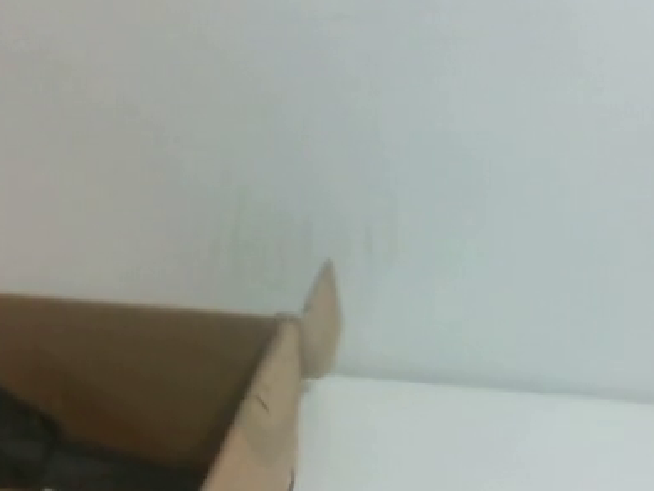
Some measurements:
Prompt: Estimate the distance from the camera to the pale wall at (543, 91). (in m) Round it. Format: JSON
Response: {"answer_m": 0.73}

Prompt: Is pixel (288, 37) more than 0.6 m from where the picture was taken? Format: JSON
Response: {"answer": true}

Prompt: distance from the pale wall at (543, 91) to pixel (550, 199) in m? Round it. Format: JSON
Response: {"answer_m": 0.08}

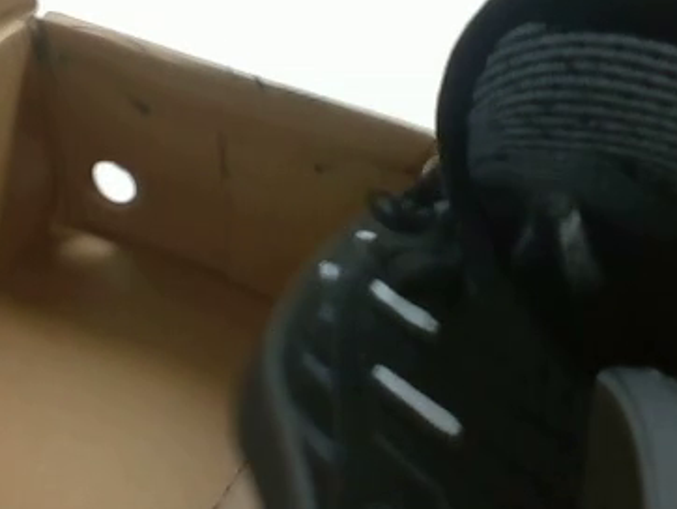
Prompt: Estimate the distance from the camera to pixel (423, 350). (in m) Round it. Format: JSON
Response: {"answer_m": 0.16}

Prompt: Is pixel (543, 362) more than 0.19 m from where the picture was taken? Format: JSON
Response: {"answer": false}

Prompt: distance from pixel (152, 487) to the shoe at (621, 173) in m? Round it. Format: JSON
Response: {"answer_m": 0.35}

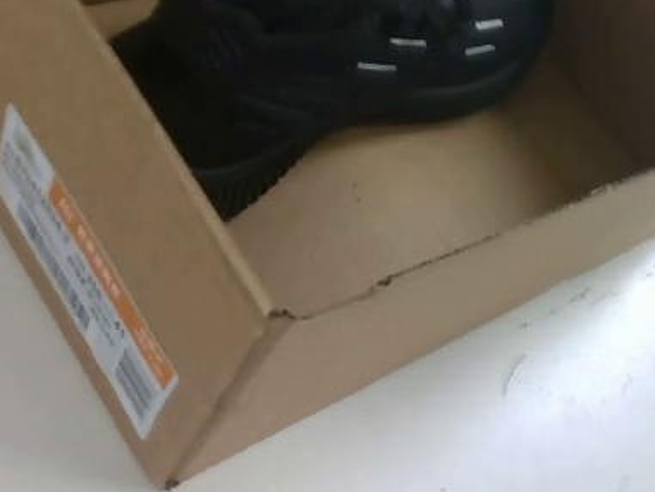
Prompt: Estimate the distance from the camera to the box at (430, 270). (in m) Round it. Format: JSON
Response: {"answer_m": 0.30}

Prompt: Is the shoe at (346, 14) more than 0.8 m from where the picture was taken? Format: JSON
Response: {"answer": false}

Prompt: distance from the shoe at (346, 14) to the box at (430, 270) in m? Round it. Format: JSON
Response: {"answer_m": 0.14}

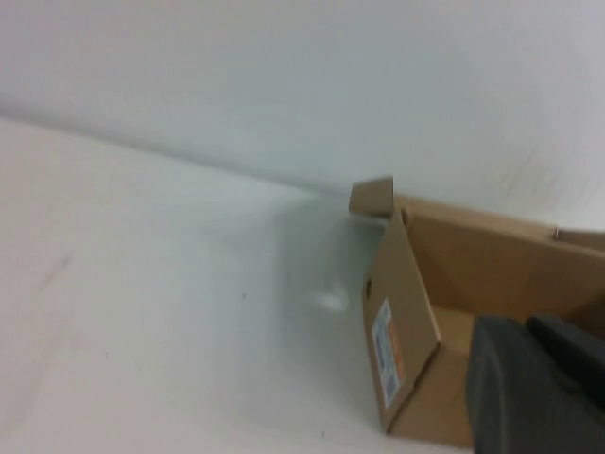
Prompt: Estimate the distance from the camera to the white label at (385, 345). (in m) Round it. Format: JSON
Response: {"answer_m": 0.55}

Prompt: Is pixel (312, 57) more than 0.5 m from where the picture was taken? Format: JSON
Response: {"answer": true}

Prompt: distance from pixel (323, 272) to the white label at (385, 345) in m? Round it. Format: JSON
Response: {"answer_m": 0.16}

